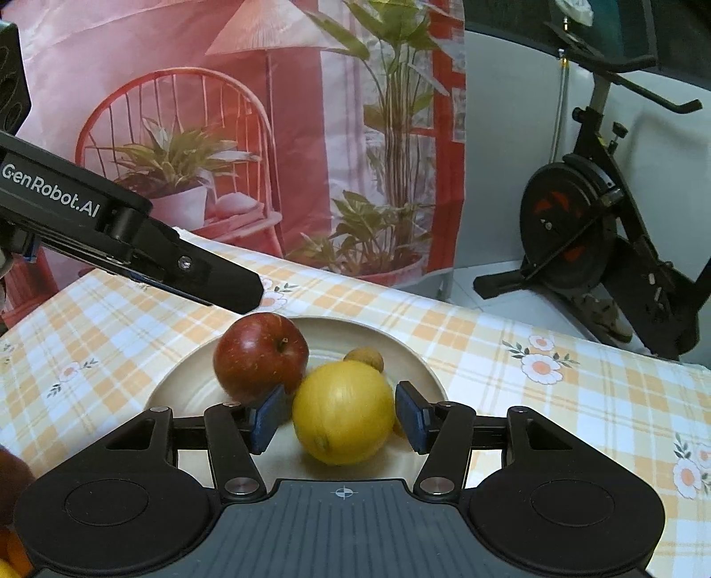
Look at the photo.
**What's the spatial distance between point column 227, row 155 and point column 337, row 342?
A) 503 millimetres
B) 1031 millimetres
C) 246 millimetres**
A

**Along the viewing direction, how far away is point column 106, row 396?
A) 113 millimetres
B) 232 millimetres**
B

**camera to point column 59, row 360 distance pls
A) 128 millimetres
B) 1183 millimetres
C) 269 millimetres
D) 564 millimetres**
C

**What distance separates point column 108, row 145 from the camera?
A) 452 millimetres
B) 933 millimetres
C) 1340 millimetres
D) 650 millimetres**
A

**camera to point column 337, row 342 distance pls
A) 1186 millimetres
B) 256 millimetres
C) 551 millimetres
D) 2550 millimetres**
B

**Give me the direct distance from point column 427, row 226 to point column 442, row 137.
A) 242 millimetres
B) 509 millimetres
C) 1071 millimetres**
A

**Is point column 442, row 137 in excess of 2000 millimetres from the lens?
A) Yes
B) No**
B

**Estimate how far from the lens point column 427, row 226 is.
A) 843 millimetres
B) 1722 millimetres**
A

